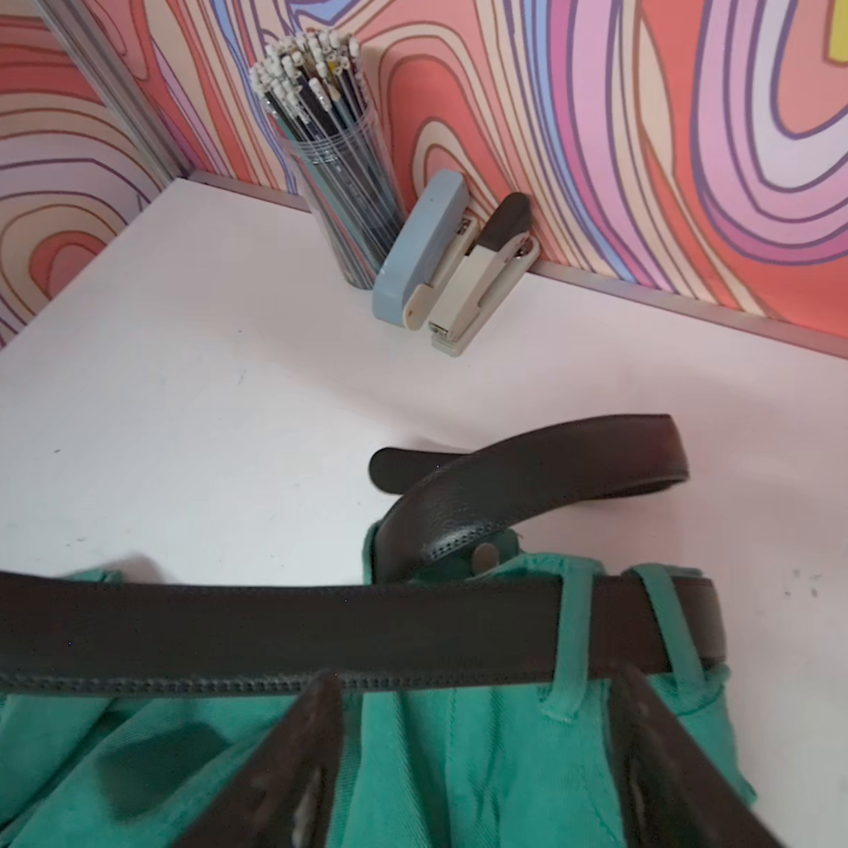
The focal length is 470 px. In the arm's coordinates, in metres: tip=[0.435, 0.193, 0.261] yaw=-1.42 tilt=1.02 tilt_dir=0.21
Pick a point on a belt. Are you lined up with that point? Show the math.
Belt: pixel (266, 631)
Where the gripper would land if lowered straight down: (517, 721)
Error right in the image ≈ -0.082 m
Error up in the image ≈ 0.022 m
Image right, in the arm's axes = (cos(yaw), sin(yaw)) = (cos(-1.42), sin(-1.42)) = (0.150, -0.989)
Image up, in the arm's axes = (-sin(yaw), cos(yaw)) = (0.989, 0.150)
Move = error right × image right + error up × image up = -0.082 × (0.150, -0.989) + 0.022 × (0.989, 0.150) = (0.009, 0.084) m
New position = tip + move = (0.435, 0.193) + (0.009, 0.084) = (0.444, 0.277) m
Length of the move = √(0.009² + 0.084²) = 0.084 m
Lined up (within 0.02 m)? 0.084 ≥ 0.02, so no
